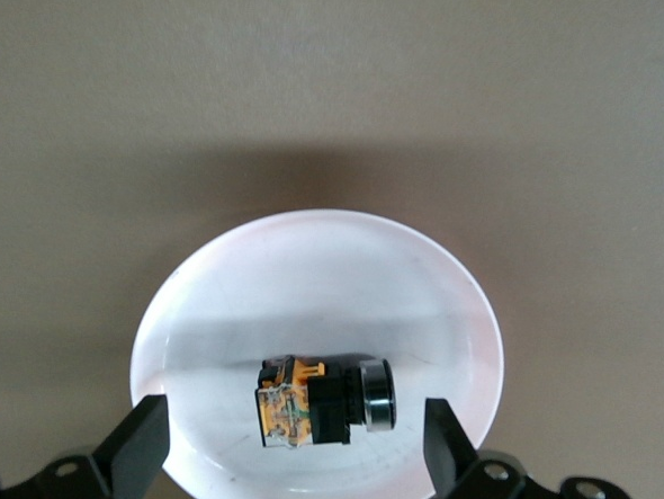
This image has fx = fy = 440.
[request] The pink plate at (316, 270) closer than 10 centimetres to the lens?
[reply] no
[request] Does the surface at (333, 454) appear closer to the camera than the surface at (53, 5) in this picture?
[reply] no
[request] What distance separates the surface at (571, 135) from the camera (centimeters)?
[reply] That's 21.1 centimetres.
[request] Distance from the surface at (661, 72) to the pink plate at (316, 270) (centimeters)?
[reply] Best guess: 18.9 centimetres.
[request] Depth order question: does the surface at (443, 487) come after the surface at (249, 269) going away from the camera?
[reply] no
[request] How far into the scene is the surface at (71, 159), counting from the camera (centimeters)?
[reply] That's 19.6 centimetres.
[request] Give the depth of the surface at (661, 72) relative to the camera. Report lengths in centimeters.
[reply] Looks like 20.6 centimetres.
